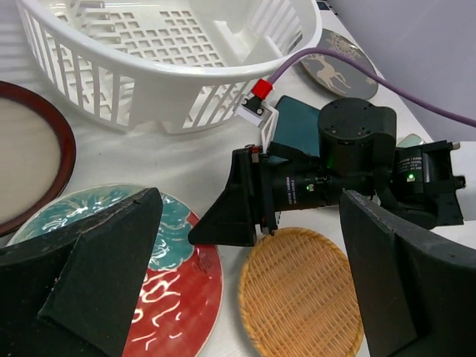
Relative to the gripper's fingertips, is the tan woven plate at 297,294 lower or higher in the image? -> lower
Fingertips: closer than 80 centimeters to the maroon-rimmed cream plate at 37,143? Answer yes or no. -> yes
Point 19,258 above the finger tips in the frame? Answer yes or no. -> no
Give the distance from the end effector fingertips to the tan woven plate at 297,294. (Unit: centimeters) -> 31.3 centimeters
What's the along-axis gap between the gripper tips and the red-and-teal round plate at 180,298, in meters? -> 0.026 meters
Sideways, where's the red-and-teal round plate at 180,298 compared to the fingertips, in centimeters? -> left: 8.2 centimeters
